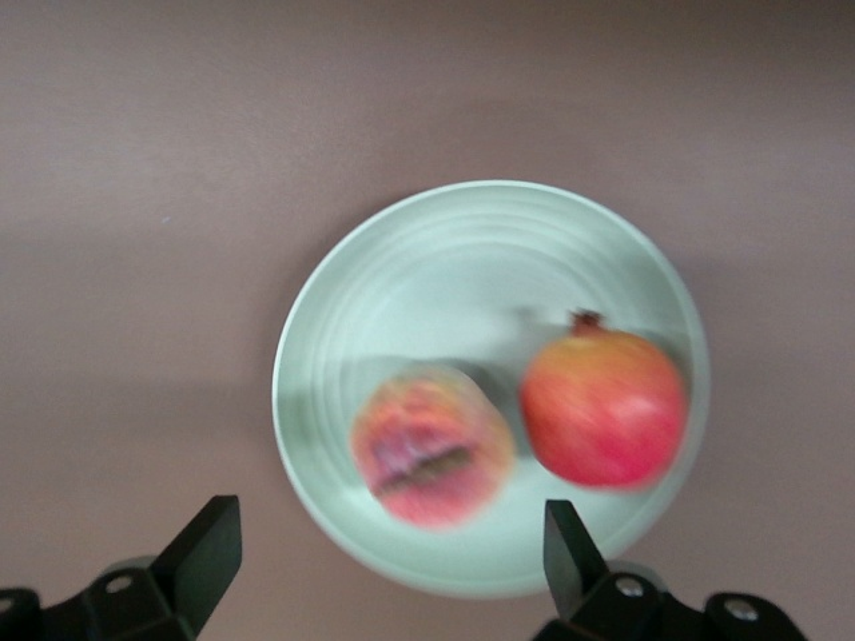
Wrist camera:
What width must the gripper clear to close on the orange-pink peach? Probably around 2.7 in.
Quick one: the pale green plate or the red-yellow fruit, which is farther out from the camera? The farther one is the pale green plate.
